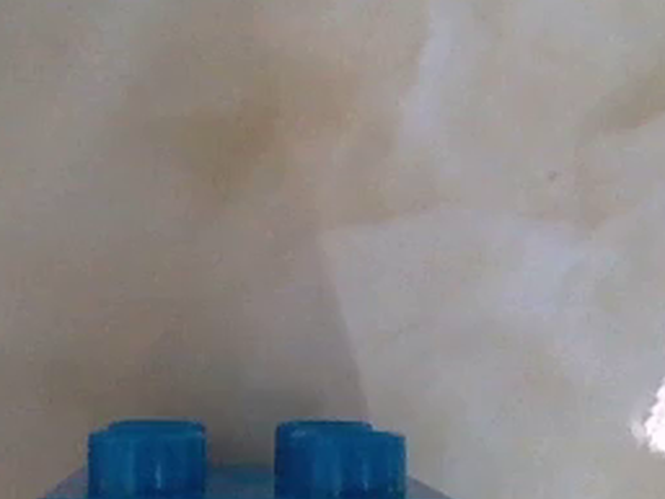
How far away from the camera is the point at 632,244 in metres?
0.114

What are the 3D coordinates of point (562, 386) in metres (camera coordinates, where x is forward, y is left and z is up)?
(0.110, -0.024, -0.015)

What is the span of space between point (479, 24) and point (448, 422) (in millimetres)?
43

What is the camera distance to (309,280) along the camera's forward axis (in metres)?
0.107

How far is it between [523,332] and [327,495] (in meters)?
0.041

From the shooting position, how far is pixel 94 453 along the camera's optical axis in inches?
3.04

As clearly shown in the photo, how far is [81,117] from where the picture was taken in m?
0.106

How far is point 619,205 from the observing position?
0.114 m

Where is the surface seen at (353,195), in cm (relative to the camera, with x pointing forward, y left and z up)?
(10.9, -0.2, 0.6)

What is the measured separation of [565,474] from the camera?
109mm

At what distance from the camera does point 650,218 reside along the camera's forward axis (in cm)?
11.4

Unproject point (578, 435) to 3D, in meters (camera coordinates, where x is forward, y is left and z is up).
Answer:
(0.110, -0.026, -0.020)

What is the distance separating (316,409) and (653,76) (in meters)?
0.052

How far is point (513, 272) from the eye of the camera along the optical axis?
11.1 cm

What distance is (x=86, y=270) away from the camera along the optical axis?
0.104m

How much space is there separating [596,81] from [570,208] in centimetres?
1.4

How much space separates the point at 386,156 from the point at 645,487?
0.045 m

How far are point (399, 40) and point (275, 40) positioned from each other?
0.013m
